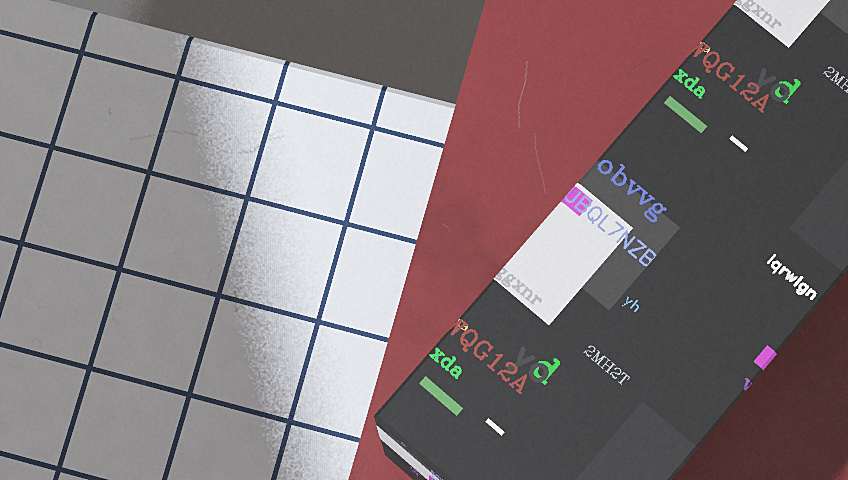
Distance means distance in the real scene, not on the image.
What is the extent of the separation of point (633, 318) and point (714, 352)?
0.069ft

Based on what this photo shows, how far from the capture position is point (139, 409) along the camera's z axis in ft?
1.89

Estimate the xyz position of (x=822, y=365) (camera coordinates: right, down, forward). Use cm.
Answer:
(11.6, 3.7, 57.5)

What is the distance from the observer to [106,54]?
0.60 meters

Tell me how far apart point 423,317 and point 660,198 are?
0.379ft

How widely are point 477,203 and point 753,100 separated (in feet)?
0.39

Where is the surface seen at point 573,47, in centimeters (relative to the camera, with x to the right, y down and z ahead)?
(4.5, -5.8, 59.5)

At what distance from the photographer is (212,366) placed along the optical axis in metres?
0.58

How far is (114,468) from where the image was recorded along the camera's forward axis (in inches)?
22.52

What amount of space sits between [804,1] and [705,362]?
3.75 inches

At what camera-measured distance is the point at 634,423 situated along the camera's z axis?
1.553 ft

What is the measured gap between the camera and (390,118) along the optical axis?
59.3cm

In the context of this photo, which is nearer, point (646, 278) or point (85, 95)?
point (646, 278)

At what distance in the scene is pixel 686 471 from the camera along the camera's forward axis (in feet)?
1.87

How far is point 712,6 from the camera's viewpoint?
59.7 centimetres

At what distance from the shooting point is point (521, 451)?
0.47 m

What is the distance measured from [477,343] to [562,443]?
0.103 feet

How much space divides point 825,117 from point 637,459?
0.10 metres

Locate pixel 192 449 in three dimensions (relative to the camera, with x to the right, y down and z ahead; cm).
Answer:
(-6.7, 6.1, 57.3)

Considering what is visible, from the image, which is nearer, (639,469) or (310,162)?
(639,469)

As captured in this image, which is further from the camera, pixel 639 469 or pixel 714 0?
pixel 714 0
